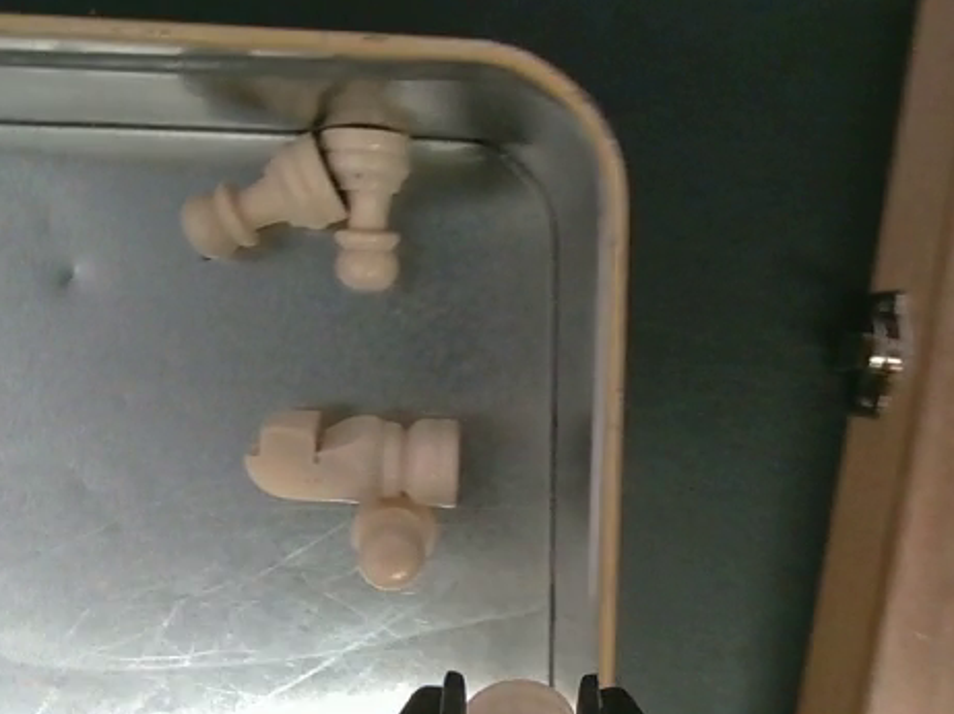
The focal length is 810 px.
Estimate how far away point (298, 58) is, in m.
0.106
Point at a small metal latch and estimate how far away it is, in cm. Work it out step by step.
Position in the image: (876, 351)
Edge pixels: (878, 294), (878, 415)
Apparent size = 415 - 294 = 121 px
Real size ≈ 2.6 cm
Depth = focal length * real size / apparent size = 810 * 2.6 / 121 = 17.4 cm
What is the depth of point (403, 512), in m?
0.146
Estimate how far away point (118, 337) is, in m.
0.153
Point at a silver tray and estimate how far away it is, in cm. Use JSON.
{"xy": [133, 665], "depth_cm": 16.1}
